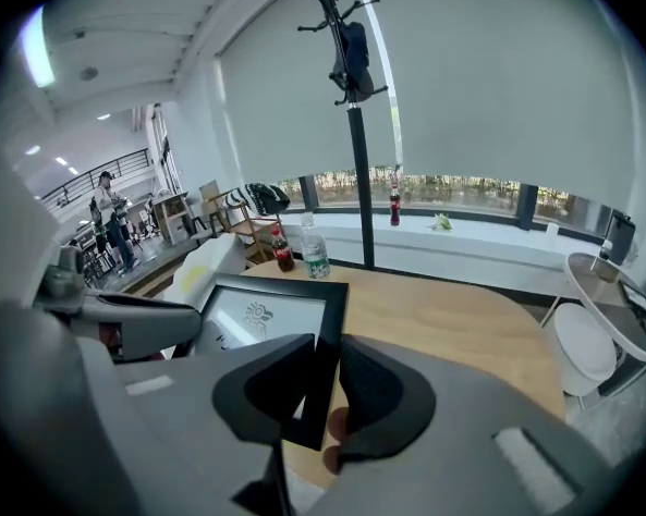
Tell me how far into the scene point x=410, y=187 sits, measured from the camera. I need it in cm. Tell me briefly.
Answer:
The depth is 99.7 cm.
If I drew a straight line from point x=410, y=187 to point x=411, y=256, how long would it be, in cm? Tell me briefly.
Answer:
Looks like 48.9 cm.
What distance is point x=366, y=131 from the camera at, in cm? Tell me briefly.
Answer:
I'd say 83.4 cm.
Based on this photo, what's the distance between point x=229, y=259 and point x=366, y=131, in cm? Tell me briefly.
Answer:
About 122.5 cm.
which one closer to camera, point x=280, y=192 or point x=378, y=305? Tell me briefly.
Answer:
The nearer one is point x=378, y=305.
